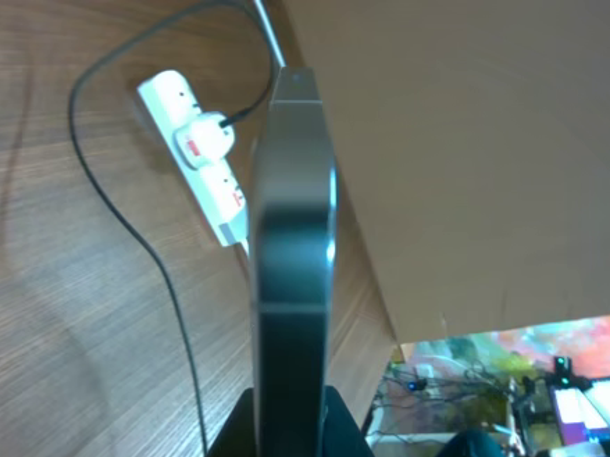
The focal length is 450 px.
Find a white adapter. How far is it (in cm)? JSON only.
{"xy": [198, 139], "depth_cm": 47.0}
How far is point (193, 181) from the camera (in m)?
0.513
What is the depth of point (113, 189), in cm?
42.7
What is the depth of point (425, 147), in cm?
80.5
